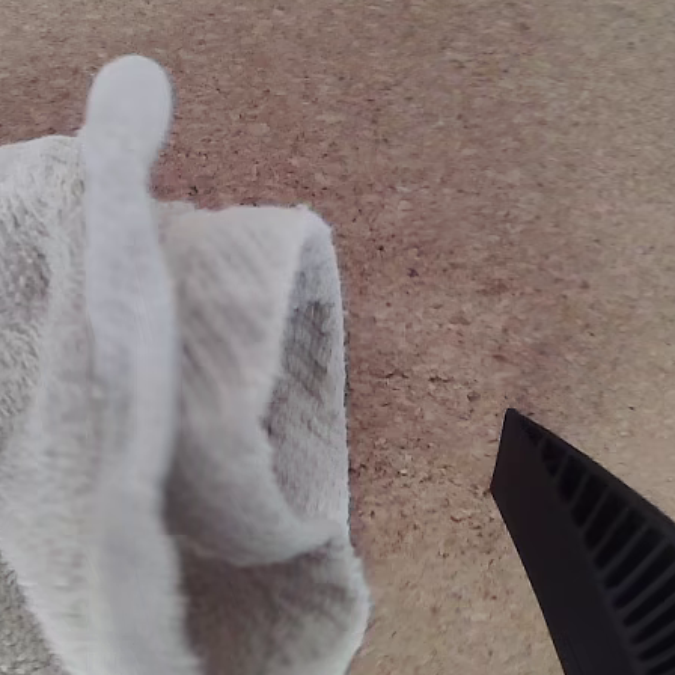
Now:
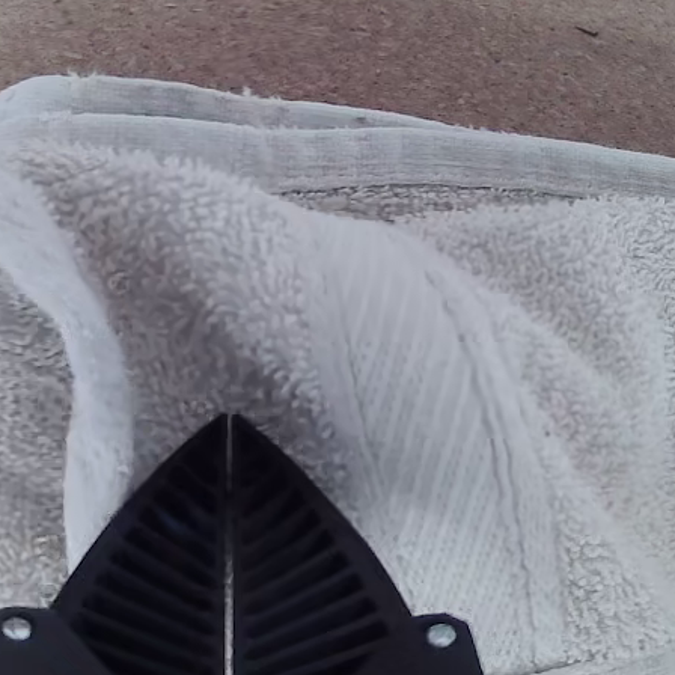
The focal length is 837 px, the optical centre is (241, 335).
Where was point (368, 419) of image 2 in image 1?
out of view
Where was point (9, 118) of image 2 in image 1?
out of view
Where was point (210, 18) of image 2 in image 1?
out of view
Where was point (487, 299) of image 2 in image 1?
out of view
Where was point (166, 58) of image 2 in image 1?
out of view
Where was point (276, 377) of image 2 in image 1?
out of view
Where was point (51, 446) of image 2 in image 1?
out of view
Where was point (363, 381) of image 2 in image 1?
out of view
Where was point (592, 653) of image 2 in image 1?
out of view
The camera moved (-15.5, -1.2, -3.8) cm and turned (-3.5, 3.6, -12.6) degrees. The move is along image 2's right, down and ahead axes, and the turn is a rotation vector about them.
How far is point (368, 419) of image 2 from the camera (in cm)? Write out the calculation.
In image 1: out of view, so can't triangulate
Depth by eye ~ 15.5 cm
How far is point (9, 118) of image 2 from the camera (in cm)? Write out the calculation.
In image 1: out of view, so can't triangulate
Depth by eye ~ 15.3 cm
